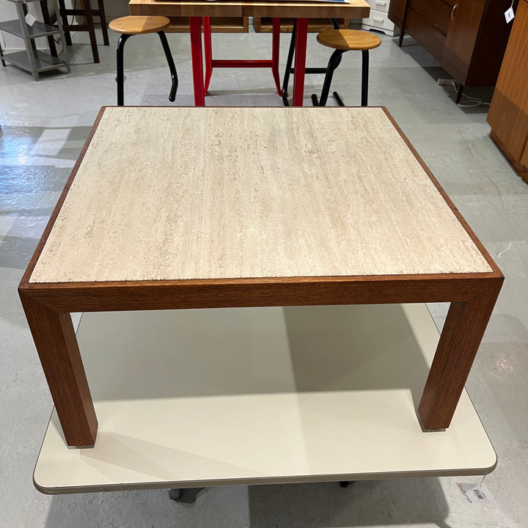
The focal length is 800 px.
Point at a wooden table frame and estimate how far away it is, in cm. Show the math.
Pixel: (257, 292)
Edges: (29, 325), (491, 310)
Size in pixels = sqrt((491 - 29)**2 + (325 - 310)**2) = 462 px
Physical size ~ 73.8 cm
Depth = focal length * physical size / size in pixels = 800 * 73.8 / 462 = 127.8 cm
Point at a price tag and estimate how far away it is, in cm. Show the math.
Pixel: (476, 493)
Edges: (456, 484), (496, 503)
Size in pixels = sqrt((496 - 456)**2 + (503 - 484)**2) = 44 px
Physical size ~ 9.2 cm
Depth = focal length * physical size / size in pixels = 800 * 9.2 / 44 = 167.3 cm
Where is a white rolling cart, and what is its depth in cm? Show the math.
Pixel: (261, 400)
Edges: (52, 418), (466, 396)
Size in pixels = sqrt((466 - 52)**2 + (418 - 396)**2) = 415 px
Physical size ~ 78.8 cm
Depth = focal length * physical size / size in pixels = 800 * 78.8 / 415 = 151.9 cm
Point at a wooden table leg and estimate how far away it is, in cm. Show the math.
Pixel: (63, 372)
Edges: (28, 295), (88, 445)
Size in pixels = sqrt((88 - 28)**2 + (445 - 295)**2) = 162 px
Physical size ~ 26.3 cm
Depth = focal length * physical size / size in pixels = 800 * 26.3 / 162 = 129.9 cm
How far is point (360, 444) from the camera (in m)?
1.434
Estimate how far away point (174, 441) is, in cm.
143.1
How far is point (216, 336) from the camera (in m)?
1.693
